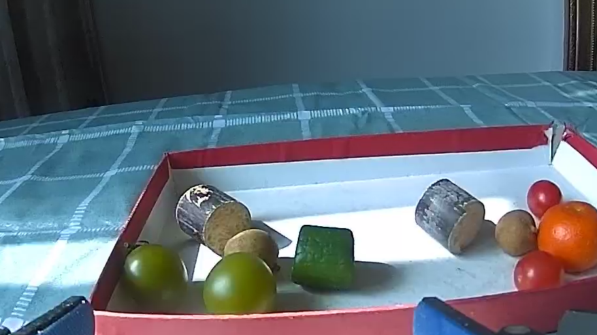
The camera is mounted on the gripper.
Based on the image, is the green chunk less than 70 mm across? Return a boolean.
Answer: True
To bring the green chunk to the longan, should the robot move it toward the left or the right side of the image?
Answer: Right.
